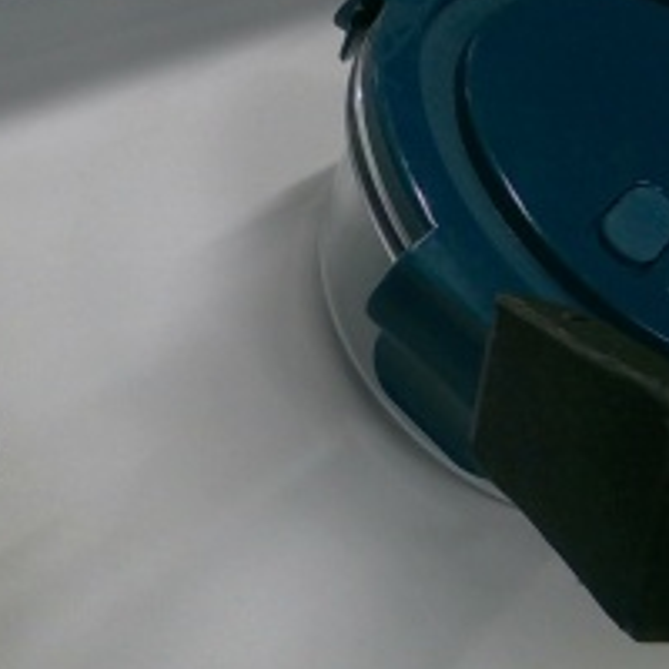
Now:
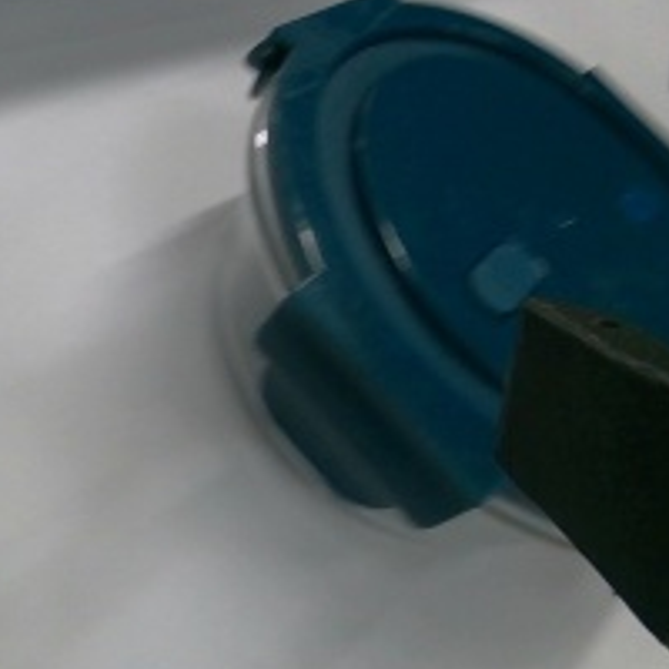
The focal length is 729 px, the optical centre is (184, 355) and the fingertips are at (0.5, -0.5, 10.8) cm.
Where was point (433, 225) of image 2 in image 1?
[555, 173]
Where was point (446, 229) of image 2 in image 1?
[571, 175]
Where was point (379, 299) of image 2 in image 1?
[501, 254]
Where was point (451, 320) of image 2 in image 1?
[583, 272]
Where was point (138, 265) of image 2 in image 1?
[232, 244]
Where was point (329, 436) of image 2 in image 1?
[455, 407]
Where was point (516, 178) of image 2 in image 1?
[650, 116]
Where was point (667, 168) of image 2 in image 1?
out of view
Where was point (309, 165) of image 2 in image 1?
[412, 118]
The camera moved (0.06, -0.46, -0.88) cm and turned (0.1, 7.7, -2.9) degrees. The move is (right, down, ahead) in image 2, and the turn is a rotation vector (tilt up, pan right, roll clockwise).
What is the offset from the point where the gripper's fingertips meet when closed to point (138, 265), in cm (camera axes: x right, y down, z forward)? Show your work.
Same point in image 1: (232, 244)
Lens distortion: small
Without the rotation = (232, 244) rotated by (-0.1, -7.7, 2.9) degrees = (139, 245)
Parallax in y = 245 - 265 = -20 px
Pixels from centre = 245 - 355 = -110 px
Depth = (focal length · move down - pixels from centre · move ahead) / parallax = (729 · (-0.46) - (-110) · (-0.88)) / (-20) = (-335.34 - 96.8) / (-20) = -432.14 / (-20) = 21.6 cm
Right of the camera = (x - centre x) · depth / focal length = (138 - 184) · 21.6 / 729 = -1.4 cm
Down from the camera = (y - centre y) · depth / focal length = (265 - 355) · 21.6 / 729 = -2.7 cm
Offset = (right, down, depth) - fingertips = (-1.4, -2.7, 21.6) - (0.5, -0.5, 10.8) = (-1.9, -2.2, 10.8) cm
If I closed now, would that point be between the fingertips? no
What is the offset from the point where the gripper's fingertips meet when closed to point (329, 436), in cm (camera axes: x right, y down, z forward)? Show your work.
Same point in image 1: (455, 407)
Lens distortion: small
Without the rotation = (455, 407) rotated by (-0.1, -7.7, 2.9) degrees = (345, 417)
Parallax in y = 417 - 436 = -19 px
Pixels from centre = 417 - 355 = 62 px
Depth = (focal length · move down - pixels from centre · move ahead) / parallax = (729 · (-0.46) - 62 · (-0.88)) / (-19) = (-335.34 - (-54.56)) / (-19) = -280.78 / (-19) = 14.8 cm
Right of the camera = (x - centre x) · depth / focal length = (329 - 184) · 14.8 / 729 = 2.9 cm
Down from the camera = (y - centre y) · depth / focal length = (436 - 355) · 14.8 / 729 = 1.6 cm
Offset = (right, down, depth) - fingertips = (2.9, 1.6, 14.8) - (0.5, -0.5, 10.8) = (2.4, 2.1, 4.0) cm
If I closed now, would that point be between the fingertips? no
